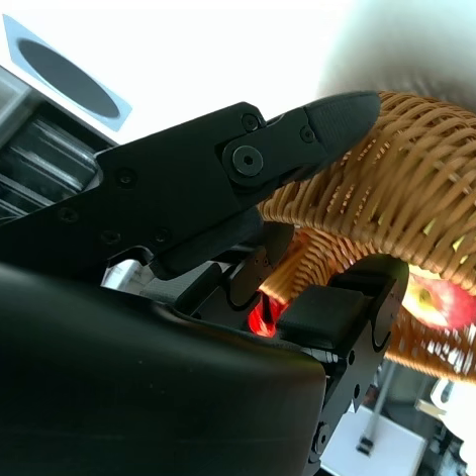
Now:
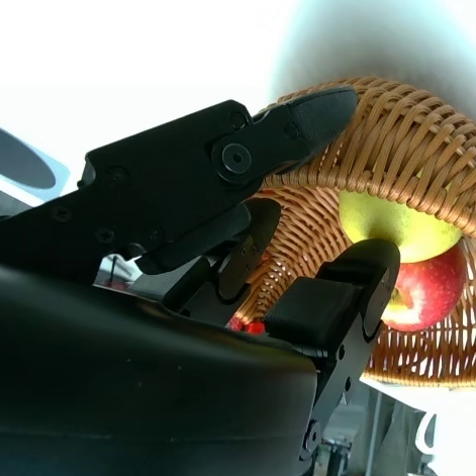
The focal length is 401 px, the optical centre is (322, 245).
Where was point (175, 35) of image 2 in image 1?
out of view
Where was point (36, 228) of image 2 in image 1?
on the gripper
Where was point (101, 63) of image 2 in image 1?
out of view
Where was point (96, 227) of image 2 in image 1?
on the gripper
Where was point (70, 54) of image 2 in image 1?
out of view
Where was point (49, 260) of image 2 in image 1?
on the gripper
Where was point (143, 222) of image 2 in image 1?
on the gripper
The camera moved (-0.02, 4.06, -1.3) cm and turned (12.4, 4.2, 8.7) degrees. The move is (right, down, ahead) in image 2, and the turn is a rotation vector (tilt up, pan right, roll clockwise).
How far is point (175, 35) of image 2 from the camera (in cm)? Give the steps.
In image 1: out of view, so can't triangulate
Depth ≈ 20.0 cm
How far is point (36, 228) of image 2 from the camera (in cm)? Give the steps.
In image 1: it moves with the camera, so can't triangulate
Depth ≈ 6.6 cm
